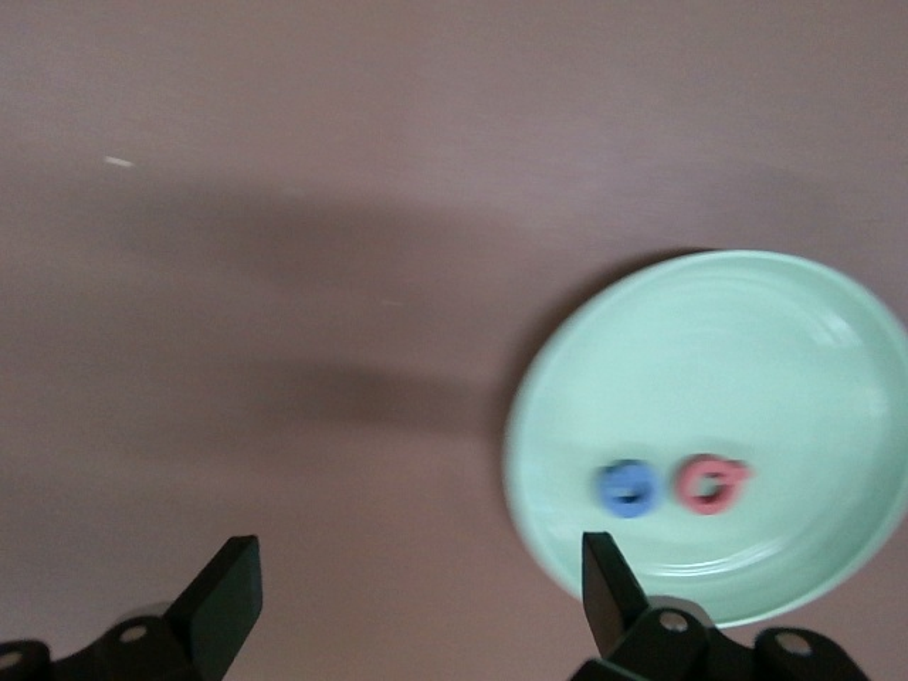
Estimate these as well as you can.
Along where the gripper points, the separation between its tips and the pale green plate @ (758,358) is 0.108 m.
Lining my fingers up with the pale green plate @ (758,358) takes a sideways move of 0.159 m right.
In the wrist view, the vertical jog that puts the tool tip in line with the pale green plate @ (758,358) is 0.040 m up.
